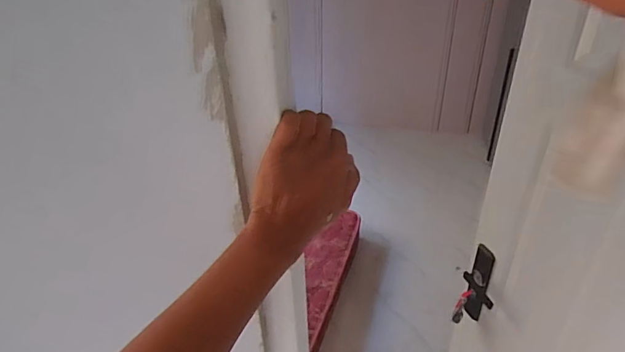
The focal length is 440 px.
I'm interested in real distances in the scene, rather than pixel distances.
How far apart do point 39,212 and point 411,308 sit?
1.974 m

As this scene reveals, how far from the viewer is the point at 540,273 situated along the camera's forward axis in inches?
41.88

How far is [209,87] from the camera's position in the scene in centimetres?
35.2

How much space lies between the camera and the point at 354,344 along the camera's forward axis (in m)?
2.441

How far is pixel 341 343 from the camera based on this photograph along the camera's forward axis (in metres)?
2.410

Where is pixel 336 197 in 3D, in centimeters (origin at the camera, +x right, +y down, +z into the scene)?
(2.2, 1.9, 39.9)

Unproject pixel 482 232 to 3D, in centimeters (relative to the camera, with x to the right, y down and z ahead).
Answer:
(47.4, 15.9, 123.0)

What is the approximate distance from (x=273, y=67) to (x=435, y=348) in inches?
85.97

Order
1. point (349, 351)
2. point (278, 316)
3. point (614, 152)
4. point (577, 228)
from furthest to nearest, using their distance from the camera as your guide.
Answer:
point (349, 351) > point (577, 228) > point (614, 152) > point (278, 316)

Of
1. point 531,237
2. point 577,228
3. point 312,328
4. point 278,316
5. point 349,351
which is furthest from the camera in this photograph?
point 349,351

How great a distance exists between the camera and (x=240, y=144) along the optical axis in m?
0.386

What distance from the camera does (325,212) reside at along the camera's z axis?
39.0 centimetres

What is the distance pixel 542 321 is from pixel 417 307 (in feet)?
4.451

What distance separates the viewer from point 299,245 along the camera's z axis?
37.6 cm

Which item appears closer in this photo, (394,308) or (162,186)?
(162,186)

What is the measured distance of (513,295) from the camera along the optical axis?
1168 mm

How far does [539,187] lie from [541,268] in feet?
0.671

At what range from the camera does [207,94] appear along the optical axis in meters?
0.355

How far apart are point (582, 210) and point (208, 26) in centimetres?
89.9

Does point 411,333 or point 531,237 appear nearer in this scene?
point 531,237

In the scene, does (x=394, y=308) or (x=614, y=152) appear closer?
(x=614, y=152)

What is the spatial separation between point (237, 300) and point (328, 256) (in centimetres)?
216.6

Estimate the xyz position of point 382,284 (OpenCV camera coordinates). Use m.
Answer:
(0.438, 0.672, 2.747)
